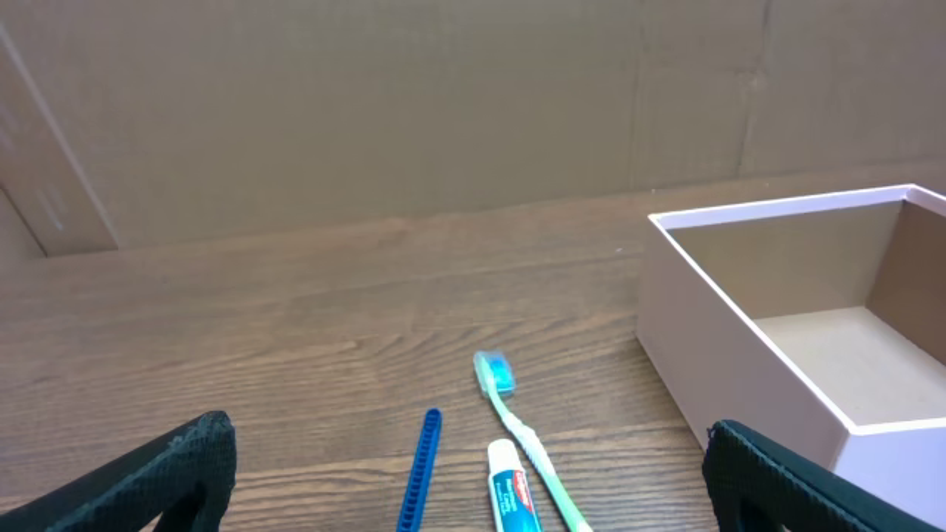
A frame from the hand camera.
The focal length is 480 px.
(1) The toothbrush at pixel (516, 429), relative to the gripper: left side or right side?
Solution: right
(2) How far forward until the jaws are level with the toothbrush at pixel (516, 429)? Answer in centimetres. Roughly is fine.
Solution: 15
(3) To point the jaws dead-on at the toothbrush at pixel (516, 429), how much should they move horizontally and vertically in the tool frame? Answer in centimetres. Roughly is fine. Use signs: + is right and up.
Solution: 3, -14
